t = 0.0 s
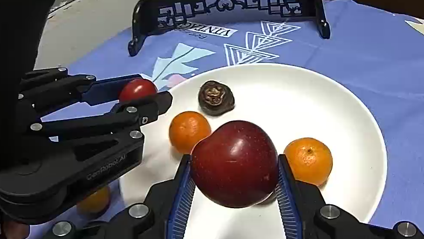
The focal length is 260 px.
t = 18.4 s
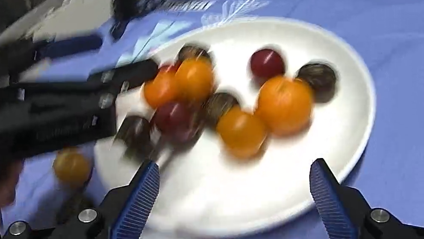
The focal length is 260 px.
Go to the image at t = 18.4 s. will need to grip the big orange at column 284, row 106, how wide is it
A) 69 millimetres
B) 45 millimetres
B

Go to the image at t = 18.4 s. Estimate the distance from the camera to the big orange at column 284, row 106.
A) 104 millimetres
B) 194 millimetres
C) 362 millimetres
B

